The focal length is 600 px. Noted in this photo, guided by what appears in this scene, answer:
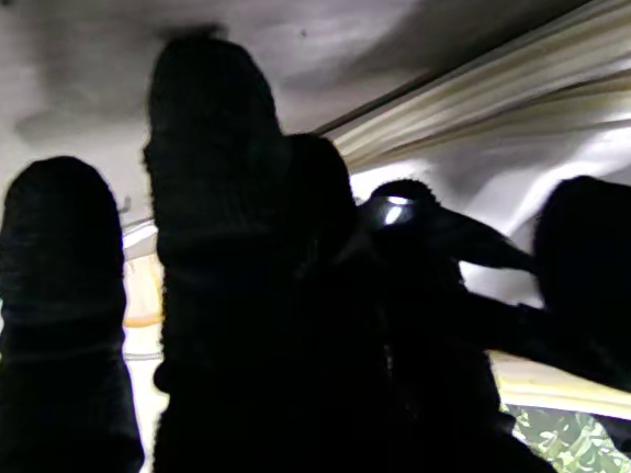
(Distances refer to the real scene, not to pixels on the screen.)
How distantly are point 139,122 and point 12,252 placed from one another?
0.032m

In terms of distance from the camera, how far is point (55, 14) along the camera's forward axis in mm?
60

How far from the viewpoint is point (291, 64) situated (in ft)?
0.330

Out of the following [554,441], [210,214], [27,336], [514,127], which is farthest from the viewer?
[554,441]

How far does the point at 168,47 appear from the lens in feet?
0.243

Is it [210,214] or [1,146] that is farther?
[1,146]

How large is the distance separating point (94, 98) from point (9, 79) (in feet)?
0.054

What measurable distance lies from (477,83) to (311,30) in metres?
0.055

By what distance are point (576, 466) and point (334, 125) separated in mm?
900

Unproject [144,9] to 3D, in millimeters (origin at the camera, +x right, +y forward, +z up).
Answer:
(-19, 64, 25)

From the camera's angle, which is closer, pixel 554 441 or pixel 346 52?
pixel 346 52

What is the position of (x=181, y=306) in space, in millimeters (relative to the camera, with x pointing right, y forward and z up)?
(-16, 73, -8)

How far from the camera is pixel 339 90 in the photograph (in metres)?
0.129

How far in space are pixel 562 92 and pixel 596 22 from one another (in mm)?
15

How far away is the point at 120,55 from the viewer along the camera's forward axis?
7.5 centimetres

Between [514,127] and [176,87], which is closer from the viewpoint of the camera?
[176,87]

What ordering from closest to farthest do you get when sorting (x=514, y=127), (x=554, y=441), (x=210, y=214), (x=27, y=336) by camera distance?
(x=210, y=214) < (x=27, y=336) < (x=514, y=127) < (x=554, y=441)

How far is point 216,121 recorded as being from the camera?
70mm

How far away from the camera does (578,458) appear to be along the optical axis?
2.955 feet

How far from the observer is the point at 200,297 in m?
0.072

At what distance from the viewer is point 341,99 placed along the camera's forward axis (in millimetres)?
138

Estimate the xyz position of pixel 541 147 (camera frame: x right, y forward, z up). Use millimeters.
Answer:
(47, 122, 19)
